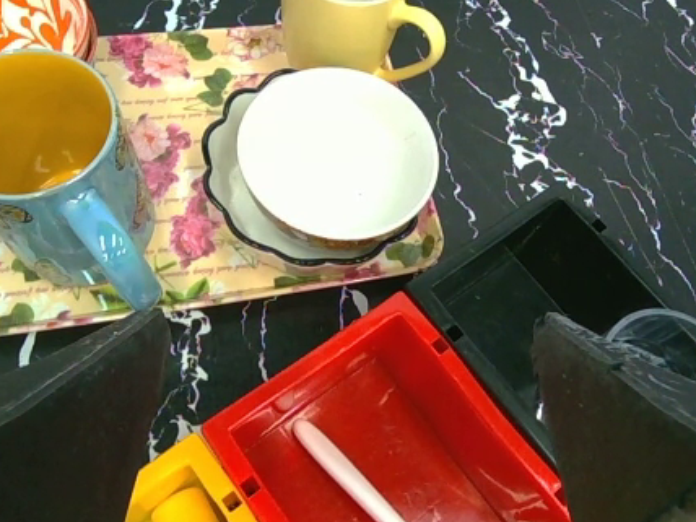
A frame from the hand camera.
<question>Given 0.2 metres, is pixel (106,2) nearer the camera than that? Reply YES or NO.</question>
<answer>NO</answer>
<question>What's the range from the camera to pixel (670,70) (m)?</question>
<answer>0.53 metres</answer>
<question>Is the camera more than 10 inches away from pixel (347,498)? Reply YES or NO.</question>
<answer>YES</answer>
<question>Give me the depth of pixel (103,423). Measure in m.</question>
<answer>0.11 metres</answer>
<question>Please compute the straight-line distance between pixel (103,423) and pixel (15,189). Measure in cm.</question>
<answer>28 centimetres</answer>
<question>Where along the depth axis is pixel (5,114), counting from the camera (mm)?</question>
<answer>327 millimetres</answer>
